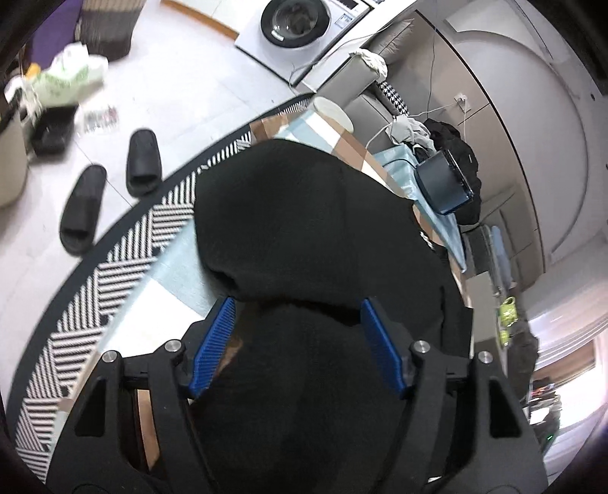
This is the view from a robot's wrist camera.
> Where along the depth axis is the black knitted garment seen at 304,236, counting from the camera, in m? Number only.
0.228
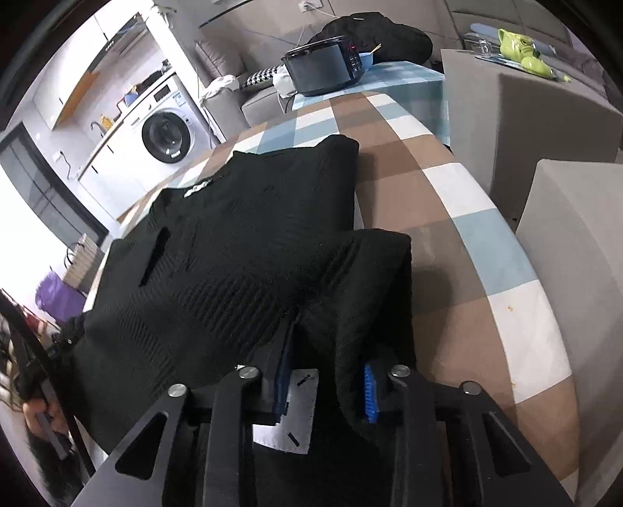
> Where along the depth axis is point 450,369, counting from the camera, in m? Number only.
0.108
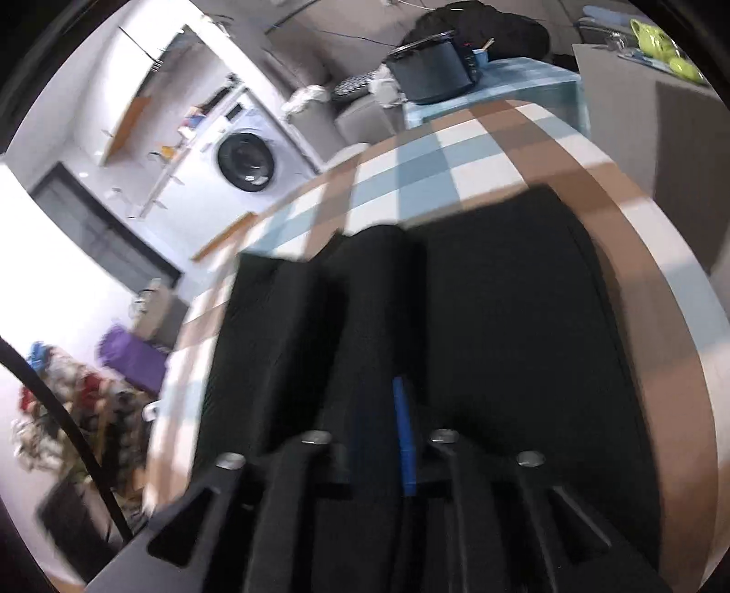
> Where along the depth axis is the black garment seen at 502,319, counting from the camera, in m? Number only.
0.151
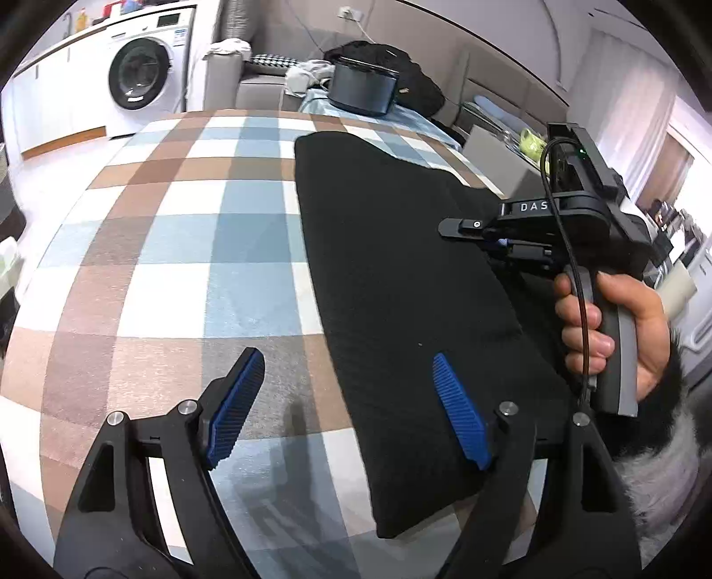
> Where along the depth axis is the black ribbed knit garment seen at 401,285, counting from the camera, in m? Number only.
0.205
